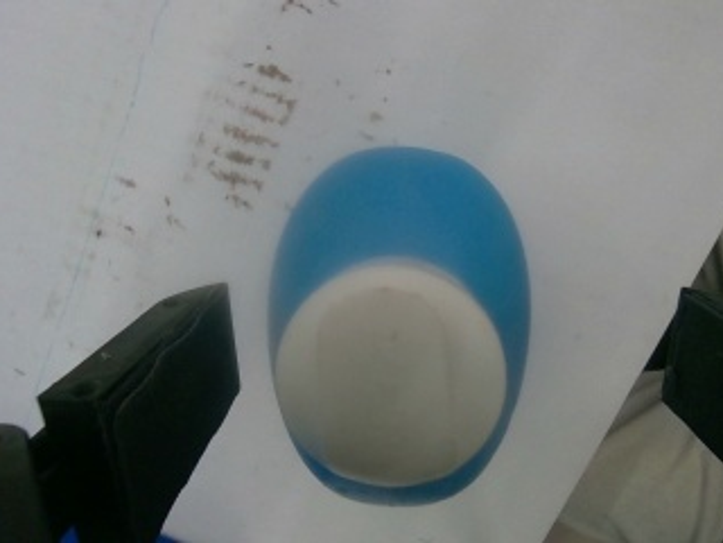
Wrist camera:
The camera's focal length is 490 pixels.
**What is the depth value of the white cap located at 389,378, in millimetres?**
Approx. 59 mm.

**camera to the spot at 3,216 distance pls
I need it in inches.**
Approx. 10.8 in.

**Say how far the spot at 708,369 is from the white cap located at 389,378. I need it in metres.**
Approx. 0.062 m.

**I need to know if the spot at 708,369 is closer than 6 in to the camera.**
Yes.

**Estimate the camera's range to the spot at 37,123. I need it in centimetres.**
Approx. 26.3 cm.

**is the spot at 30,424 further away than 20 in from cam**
No.

